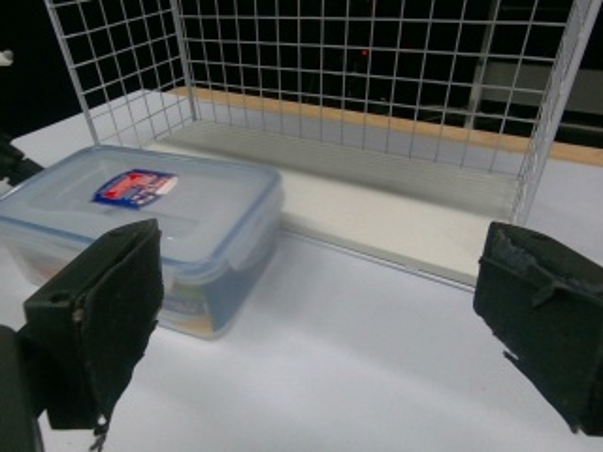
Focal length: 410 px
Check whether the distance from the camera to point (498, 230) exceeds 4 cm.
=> yes
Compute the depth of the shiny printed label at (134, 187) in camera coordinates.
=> Approximately 29.4 cm.
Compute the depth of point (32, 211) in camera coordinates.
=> Looks like 26.8 cm.
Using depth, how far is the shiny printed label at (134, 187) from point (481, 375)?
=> Approximately 25.9 cm.
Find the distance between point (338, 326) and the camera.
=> About 27.1 cm from the camera.
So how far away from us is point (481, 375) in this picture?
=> Approximately 24.1 cm.
